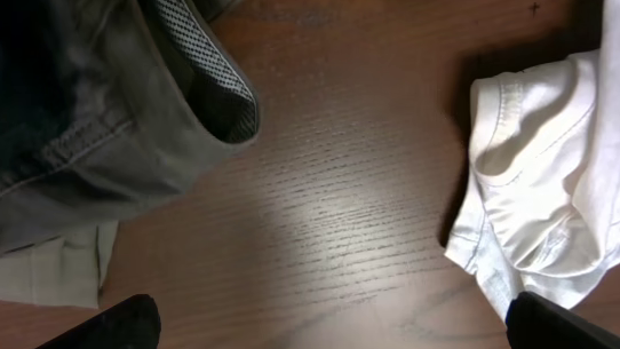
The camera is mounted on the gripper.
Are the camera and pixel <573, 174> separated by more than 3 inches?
yes

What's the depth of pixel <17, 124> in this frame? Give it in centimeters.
13 centimeters

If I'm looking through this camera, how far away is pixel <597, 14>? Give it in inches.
8 inches

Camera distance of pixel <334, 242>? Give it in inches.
9 inches

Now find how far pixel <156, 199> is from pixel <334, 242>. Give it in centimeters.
12 centimeters

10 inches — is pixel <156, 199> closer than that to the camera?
yes

